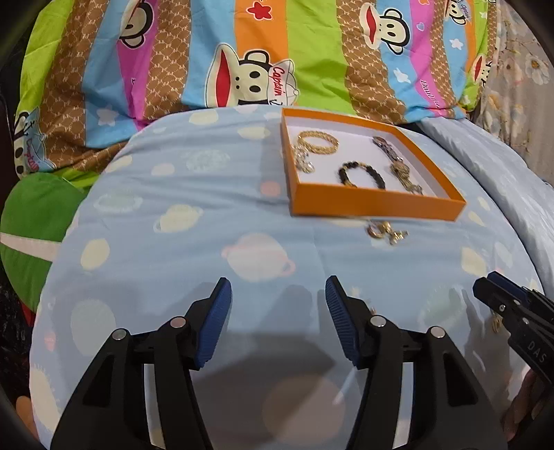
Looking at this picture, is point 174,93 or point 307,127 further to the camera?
point 174,93

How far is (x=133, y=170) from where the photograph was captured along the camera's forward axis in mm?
215

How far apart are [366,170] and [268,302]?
199mm

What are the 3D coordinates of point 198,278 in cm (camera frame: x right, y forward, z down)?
(-5.4, 13.6, 3.7)

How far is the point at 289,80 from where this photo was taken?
1.385ft

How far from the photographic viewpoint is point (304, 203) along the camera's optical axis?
169 millimetres

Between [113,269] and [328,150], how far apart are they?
0.27 metres

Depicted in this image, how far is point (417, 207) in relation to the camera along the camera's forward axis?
17.5 centimetres

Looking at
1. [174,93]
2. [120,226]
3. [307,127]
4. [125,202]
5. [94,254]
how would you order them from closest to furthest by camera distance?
[94,254] < [120,226] < [125,202] < [307,127] < [174,93]

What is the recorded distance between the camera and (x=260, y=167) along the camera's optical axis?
0.23 metres

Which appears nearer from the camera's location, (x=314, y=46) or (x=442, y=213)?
(x=442, y=213)

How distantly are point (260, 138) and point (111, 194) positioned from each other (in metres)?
0.20

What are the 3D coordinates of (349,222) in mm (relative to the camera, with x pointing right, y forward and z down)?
(64, 181, -2)

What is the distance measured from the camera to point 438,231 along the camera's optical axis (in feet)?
0.59

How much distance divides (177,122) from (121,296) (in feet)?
1.00

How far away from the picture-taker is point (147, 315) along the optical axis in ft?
0.37

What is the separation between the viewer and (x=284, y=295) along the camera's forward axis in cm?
13.4
